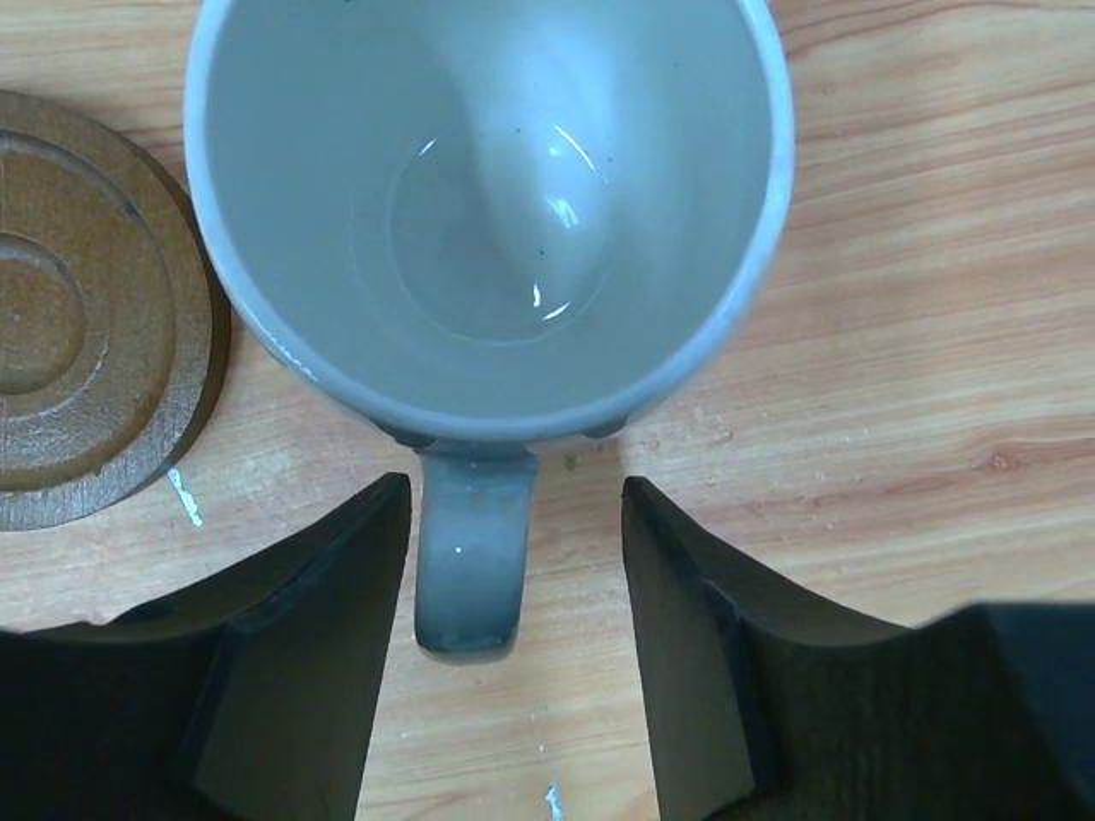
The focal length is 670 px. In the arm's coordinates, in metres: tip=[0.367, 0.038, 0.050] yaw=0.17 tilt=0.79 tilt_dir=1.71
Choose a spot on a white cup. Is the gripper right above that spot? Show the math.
White cup: at (491, 214)
Going straight down, the gripper lands at: (515, 467)
Offset right in the image ≈ -0.006 m
Offset up in the image ≈ 0.062 m
Image right, in the arm's axes = (cos(yaw), sin(yaw)) = (cos(0.17), sin(0.17)) = (0.986, 0.169)
Image up, in the arm's axes = (-sin(yaw), cos(yaw)) = (-0.169, 0.986)
Move = offset right × image right + offset up × image up = -0.006 × (0.986, 0.169) + 0.062 × (-0.169, 0.986) = (-0.016, 0.060) m
Target = tip + move = (0.367, 0.038) + (-0.016, 0.060) = (0.351, 0.098) m
Distance to move = √((-0.016)² + 0.060²) = 0.062 m
Lined up (within 0.02 m)? 0.062 ≥ 0.02, so no
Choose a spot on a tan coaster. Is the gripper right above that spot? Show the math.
Tan coaster: at (115, 317)
Going straight down, the gripper lands at: (515, 467)
Offset right in the image ≈ -0.102 m
Offset up in the image ≈ 0.040 m
Image right, in the arm's axes = (cos(yaw), sin(yaw)) = (cos(0.17), sin(0.17)) = (0.986, 0.169)
Image up, in the arm's axes = (-sin(yaw), cos(yaw)) = (-0.169, 0.986)
Move = offset right × image right + offset up × image up = -0.102 × (0.986, 0.169) + 0.040 × (-0.169, 0.986) = (-0.107, 0.022) m
Target = tip + move = (0.367, 0.038) + (-0.107, 0.022) = (0.260, 0.060) m
Distance to move = √((-0.107)² + 0.022²) = 0.109 m
Lined up (within 0.02 m)? 0.109 ≥ 0.02, so no
